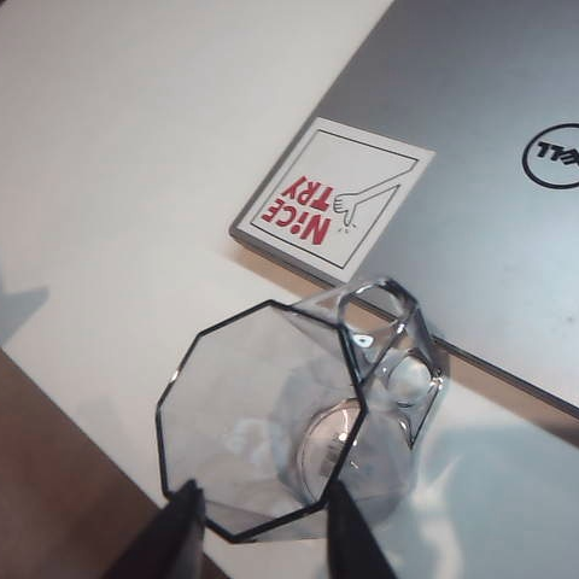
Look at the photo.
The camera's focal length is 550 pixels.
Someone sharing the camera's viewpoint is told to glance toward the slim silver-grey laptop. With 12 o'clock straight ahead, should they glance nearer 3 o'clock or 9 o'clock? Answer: 3 o'clock.
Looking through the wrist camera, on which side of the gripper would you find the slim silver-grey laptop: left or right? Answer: Right.
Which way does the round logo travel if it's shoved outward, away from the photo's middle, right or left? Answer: Right.
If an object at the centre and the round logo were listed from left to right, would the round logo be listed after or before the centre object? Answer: After.
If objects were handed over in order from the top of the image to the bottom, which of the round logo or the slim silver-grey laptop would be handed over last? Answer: The slim silver-grey laptop.
